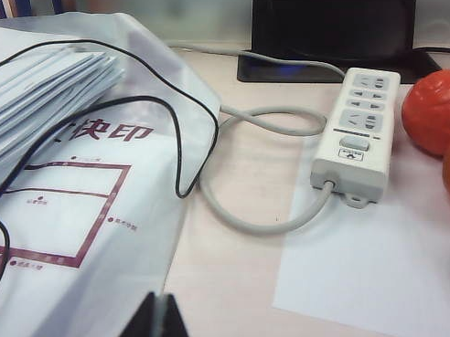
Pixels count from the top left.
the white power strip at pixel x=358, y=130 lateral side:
right
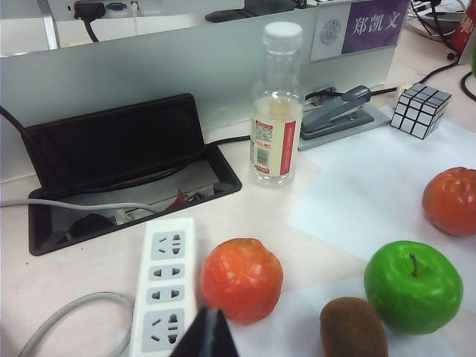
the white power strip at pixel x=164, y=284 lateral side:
left
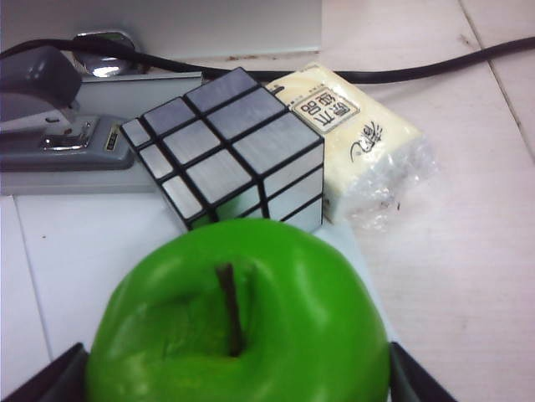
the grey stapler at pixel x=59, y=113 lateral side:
left
